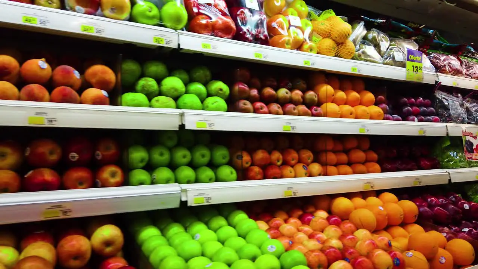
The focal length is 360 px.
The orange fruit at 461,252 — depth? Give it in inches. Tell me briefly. It's 40.0in away.
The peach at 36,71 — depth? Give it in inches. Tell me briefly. It's 33.0in away.
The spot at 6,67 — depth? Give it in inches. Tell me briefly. It's 32.0in away.
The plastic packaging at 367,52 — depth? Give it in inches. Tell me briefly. It's 52.6in away.
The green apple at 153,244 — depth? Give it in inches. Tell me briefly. It's 32.5in away.
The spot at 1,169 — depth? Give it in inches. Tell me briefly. It's 31.4in away.
